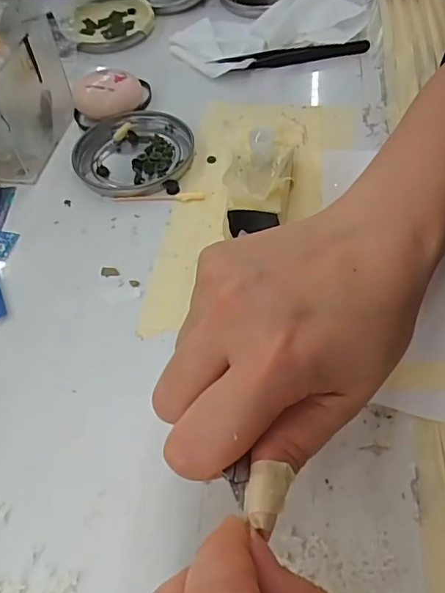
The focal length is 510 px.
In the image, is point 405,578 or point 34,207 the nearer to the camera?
point 405,578

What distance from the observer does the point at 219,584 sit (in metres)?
0.115

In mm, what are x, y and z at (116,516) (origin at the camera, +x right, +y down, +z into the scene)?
(-43, 90, 217)

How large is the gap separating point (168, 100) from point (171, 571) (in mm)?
329

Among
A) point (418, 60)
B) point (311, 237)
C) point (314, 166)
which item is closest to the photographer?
point (311, 237)

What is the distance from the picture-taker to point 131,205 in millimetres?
317

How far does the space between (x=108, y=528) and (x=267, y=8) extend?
42.0 cm

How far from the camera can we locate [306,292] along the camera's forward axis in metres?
0.165

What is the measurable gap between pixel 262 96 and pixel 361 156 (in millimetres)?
118

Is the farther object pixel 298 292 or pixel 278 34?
pixel 278 34

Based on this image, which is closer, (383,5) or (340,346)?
(340,346)

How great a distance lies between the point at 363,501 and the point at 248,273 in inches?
4.40

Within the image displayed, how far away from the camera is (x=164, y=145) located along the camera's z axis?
13.66 inches

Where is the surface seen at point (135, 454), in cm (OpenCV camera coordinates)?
(-3.8, 7.0, 23.1)

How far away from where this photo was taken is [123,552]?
8.26 inches

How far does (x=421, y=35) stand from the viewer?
39.4 cm

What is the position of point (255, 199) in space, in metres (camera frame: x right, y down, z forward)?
(0.018, -0.051, 0.264)

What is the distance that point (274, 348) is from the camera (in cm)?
15.4

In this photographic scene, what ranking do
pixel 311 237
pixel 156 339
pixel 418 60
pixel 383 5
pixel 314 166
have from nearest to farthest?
pixel 311 237 → pixel 156 339 → pixel 314 166 → pixel 418 60 → pixel 383 5

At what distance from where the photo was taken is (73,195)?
328 millimetres

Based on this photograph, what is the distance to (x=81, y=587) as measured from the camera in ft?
0.665

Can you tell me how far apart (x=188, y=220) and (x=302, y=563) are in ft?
0.630

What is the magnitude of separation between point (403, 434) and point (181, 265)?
0.480ft
